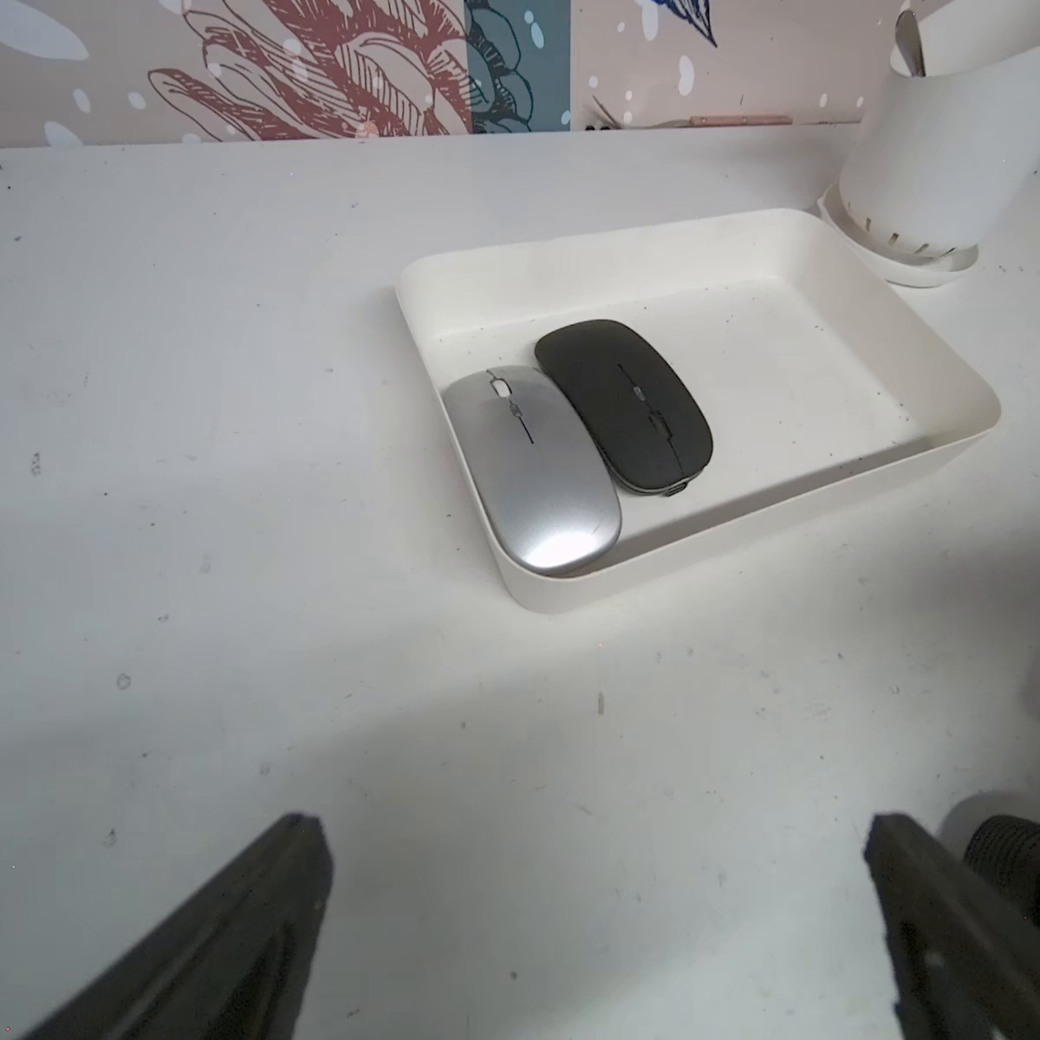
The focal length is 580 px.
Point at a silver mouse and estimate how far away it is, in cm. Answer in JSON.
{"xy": [526, 442], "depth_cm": 25.7}
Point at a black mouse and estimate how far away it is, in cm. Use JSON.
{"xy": [630, 399], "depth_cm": 28.4}
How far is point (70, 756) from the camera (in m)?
0.19
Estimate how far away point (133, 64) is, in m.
0.39
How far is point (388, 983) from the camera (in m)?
0.17
